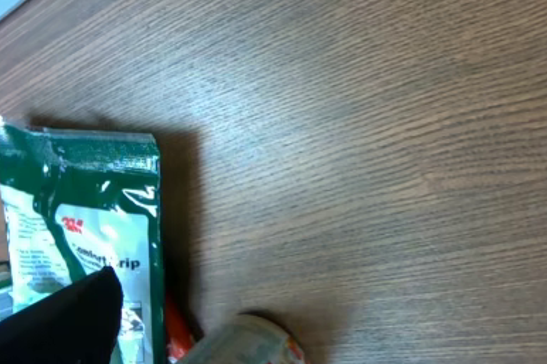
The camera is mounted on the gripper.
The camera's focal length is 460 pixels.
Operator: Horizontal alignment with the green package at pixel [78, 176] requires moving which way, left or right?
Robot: Pretty sure it's left.
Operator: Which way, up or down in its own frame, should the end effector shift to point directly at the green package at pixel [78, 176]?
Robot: In the gripper's own frame, the vertical direction toward the green package at pixel [78, 176] is down.
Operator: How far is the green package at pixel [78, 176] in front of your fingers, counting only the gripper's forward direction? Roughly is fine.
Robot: The green package at pixel [78, 176] is 14 centimetres ahead.
